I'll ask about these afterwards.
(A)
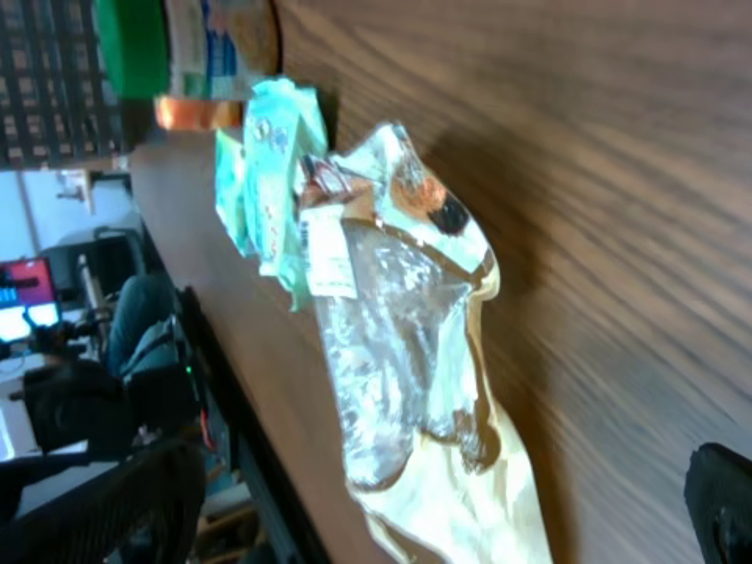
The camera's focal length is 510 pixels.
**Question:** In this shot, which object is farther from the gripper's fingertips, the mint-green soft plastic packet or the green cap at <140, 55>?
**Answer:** the green cap

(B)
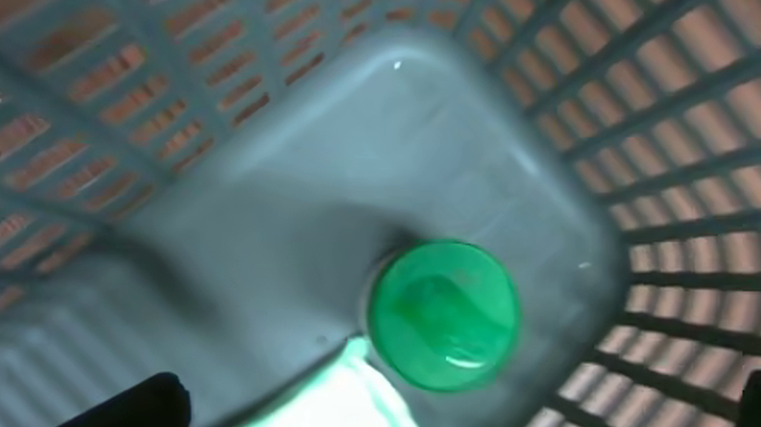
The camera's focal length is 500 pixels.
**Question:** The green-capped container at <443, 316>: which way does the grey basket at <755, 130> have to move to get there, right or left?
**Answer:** left

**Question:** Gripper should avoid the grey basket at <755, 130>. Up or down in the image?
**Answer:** down

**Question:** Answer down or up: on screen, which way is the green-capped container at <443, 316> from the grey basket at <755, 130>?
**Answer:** down

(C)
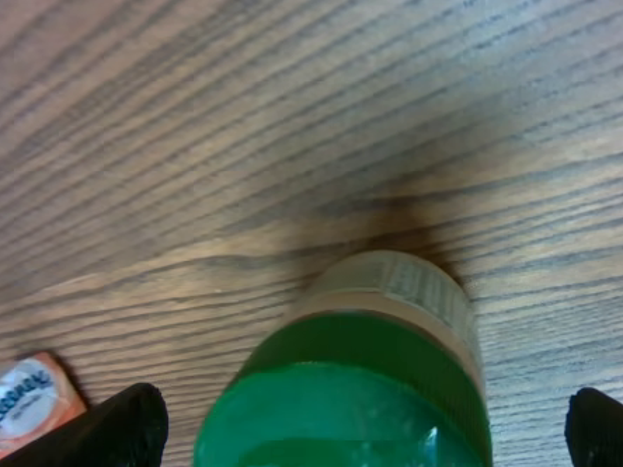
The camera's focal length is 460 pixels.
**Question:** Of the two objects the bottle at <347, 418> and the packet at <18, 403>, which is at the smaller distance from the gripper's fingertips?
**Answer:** the bottle

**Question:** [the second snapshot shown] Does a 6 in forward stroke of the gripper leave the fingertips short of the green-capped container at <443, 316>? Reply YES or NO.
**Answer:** NO

